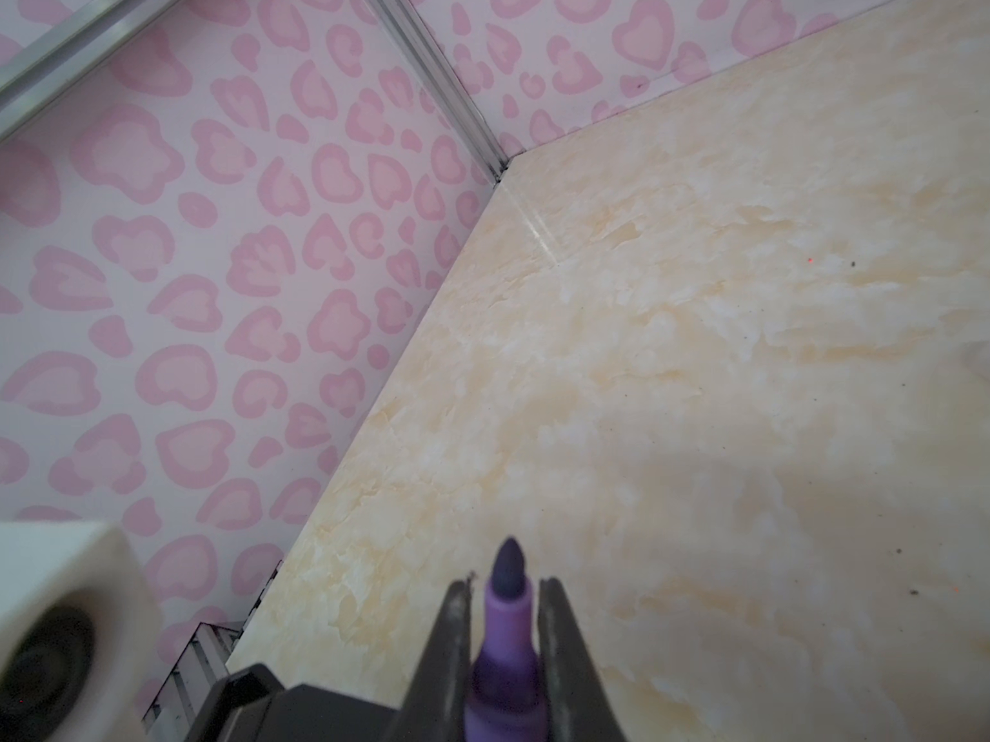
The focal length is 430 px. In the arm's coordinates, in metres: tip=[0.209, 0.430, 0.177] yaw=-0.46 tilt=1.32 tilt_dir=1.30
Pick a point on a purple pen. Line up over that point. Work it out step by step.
Purple pen: at (506, 705)
Going straight down, the gripper lands at: (725, 715)
Error right in the picture ≈ 0.008 m, after correcting for the viewing angle (in raw pixels, the point is left of the landing spot)
Error up in the picture ≈ -0.017 m, after correcting for the viewing angle (in raw pixels, the point is above the landing spot)
Picture right, in the arm's axes = (cos(yaw), sin(yaw)) = (cos(-0.46), sin(-0.46)) = (0.896, -0.444)
Picture up, in the arm's axes = (-sin(yaw), cos(yaw)) = (0.444, 0.896)
Move = error right × picture right + error up × picture up = 0.008 × (0.896, -0.444) + (-0.017) × (0.444, 0.896) = (0.000, -0.019) m
Target = tip + move = (0.209, 0.430) + (0.000, -0.019) = (0.209, 0.411) m
Length of the move = √(0.000² + (-0.019)²) = 0.019 m
Lined up before the move (within 0.02 m)? 0.019 < 0.02, so yes
